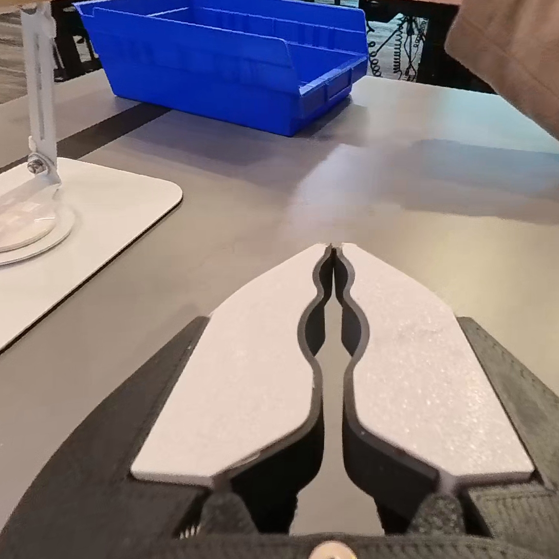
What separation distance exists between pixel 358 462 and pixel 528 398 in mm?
33

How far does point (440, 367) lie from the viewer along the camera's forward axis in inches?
3.05

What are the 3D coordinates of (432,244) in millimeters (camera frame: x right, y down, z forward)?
(128, -28, 321)

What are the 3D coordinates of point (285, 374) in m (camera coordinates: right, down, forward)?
(0.002, 0.019, 0.080)

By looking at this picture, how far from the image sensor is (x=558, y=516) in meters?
0.053

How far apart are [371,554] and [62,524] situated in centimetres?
4.2

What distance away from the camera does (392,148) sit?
45.7 centimetres

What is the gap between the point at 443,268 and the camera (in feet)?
0.977

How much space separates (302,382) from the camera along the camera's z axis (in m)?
0.078

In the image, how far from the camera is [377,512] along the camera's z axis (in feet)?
0.582

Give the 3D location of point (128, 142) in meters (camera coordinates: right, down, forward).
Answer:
(-0.155, -0.147, 0.475)

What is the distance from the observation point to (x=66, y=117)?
52.8cm

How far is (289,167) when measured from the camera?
42.7cm

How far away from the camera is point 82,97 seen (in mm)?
579
